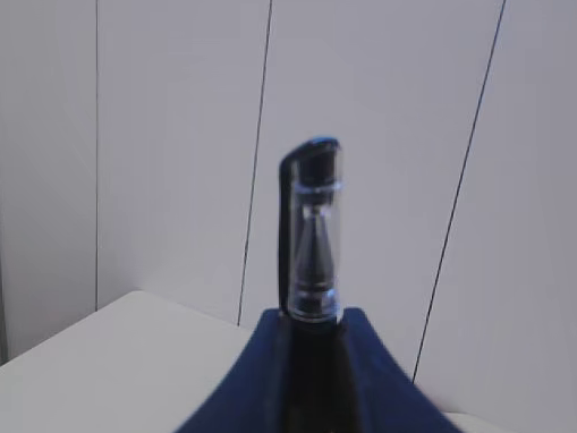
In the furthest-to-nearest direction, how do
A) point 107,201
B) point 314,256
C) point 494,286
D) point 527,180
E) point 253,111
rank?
point 107,201 > point 253,111 > point 494,286 > point 527,180 > point 314,256

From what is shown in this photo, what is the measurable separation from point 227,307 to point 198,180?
297mm

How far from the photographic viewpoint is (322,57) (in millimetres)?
969

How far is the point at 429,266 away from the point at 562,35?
1.419ft

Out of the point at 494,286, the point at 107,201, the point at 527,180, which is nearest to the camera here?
the point at 527,180

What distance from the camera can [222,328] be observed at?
4.212 ft

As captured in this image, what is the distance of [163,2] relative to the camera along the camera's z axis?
3.636 ft

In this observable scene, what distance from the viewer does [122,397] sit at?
3.422 ft

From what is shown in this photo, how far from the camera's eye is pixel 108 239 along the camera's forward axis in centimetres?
140.9

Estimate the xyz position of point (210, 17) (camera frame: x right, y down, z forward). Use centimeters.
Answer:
(-14.8, -37.8, 106.3)

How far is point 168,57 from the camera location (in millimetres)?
1140

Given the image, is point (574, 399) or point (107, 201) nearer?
point (574, 399)

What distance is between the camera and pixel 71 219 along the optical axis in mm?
1450

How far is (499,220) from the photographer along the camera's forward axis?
90.4 cm

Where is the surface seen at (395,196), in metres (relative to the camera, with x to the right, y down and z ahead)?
(0.190, -0.035, 0.981)

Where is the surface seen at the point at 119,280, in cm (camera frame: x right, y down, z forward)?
(-42.5, 16.1, 143.3)

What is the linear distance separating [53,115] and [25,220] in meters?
0.342

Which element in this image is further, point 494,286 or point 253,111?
point 253,111

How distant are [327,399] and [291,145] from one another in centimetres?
95.8

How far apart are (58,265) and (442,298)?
3.419 ft

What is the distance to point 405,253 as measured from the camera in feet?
3.306

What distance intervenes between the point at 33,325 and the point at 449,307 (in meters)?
1.236

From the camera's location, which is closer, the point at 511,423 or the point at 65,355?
the point at 511,423
